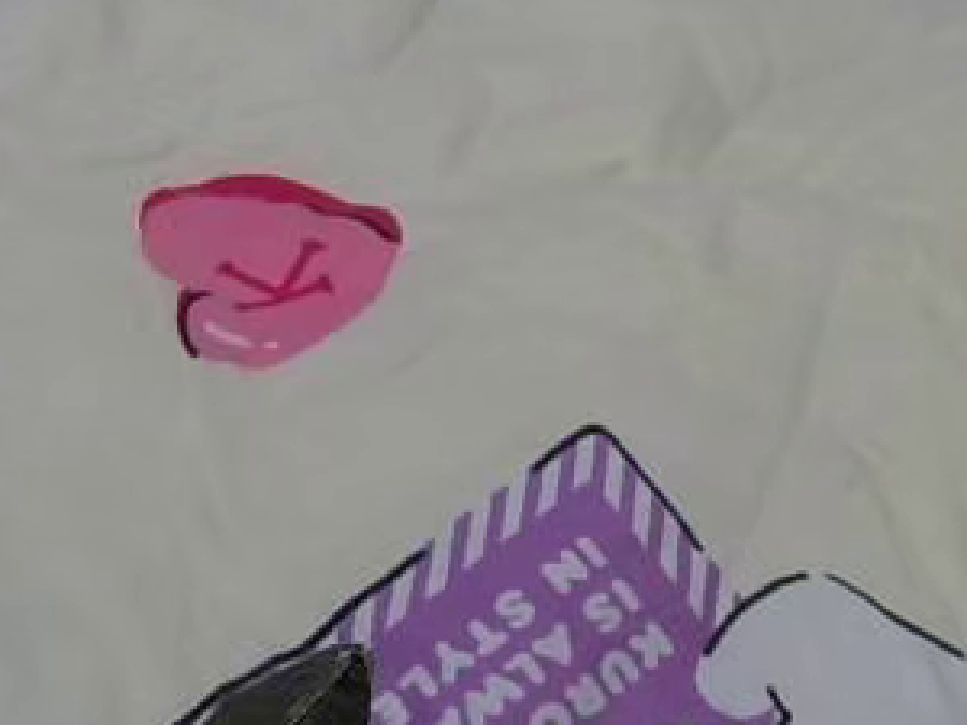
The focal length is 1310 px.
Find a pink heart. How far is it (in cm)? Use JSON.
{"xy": [272, 256], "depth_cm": 36.8}
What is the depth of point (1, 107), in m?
0.39
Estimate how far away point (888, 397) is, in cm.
35.9
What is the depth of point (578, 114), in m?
0.41
